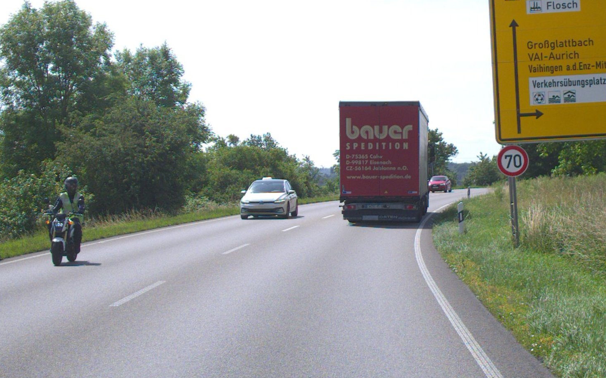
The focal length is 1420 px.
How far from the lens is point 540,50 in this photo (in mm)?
26309

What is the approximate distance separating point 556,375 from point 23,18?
199 feet

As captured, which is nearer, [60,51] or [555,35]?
[555,35]

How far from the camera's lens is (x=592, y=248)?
23.2 m

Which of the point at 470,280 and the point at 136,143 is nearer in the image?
the point at 470,280

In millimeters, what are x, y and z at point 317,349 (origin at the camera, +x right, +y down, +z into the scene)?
(129, 1411, 12573)

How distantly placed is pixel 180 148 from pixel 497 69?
34.8 metres

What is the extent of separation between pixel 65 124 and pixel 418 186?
2750 cm

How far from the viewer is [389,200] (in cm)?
5086

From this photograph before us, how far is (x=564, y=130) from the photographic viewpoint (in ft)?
86.2

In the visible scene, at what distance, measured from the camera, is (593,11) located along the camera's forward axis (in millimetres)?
26227

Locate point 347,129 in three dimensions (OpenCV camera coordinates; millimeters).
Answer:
(1392, -1820, 43883)

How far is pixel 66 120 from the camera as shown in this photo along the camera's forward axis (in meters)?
72.4

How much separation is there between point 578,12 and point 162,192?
35868 mm

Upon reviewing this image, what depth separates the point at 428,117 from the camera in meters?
43.7

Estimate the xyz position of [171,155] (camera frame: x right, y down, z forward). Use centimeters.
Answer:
(-547, -137, 5937)

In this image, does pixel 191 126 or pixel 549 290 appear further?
pixel 191 126

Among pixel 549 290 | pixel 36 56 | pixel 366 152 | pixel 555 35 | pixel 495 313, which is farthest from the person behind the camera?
pixel 36 56

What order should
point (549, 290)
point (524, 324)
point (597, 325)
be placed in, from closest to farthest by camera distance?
1. point (597, 325)
2. point (524, 324)
3. point (549, 290)

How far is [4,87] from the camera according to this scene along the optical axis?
231 ft

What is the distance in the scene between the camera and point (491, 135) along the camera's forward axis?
26.4 metres

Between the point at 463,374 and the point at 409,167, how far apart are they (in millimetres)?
33196

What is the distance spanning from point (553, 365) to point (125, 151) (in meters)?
48.1
